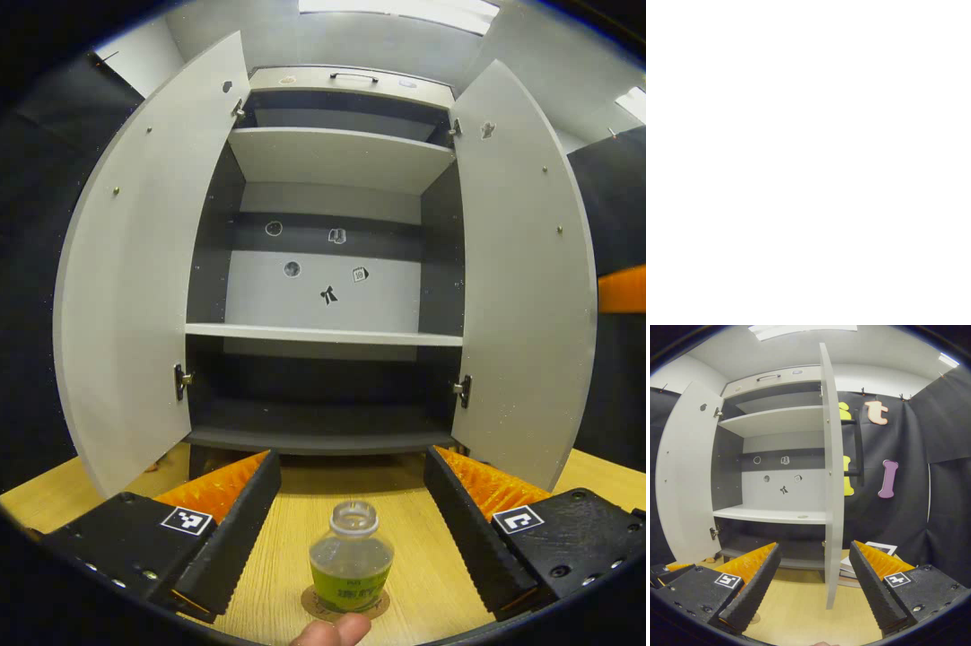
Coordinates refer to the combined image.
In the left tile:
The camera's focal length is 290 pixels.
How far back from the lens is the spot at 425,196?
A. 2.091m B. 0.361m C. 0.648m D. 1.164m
C
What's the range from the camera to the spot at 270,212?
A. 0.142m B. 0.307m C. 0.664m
C
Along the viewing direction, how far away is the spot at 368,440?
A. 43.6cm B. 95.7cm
A
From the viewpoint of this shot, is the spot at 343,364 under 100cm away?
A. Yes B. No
A
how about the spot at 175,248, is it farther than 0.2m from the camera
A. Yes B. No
A
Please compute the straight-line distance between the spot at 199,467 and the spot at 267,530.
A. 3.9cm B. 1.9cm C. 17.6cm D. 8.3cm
C
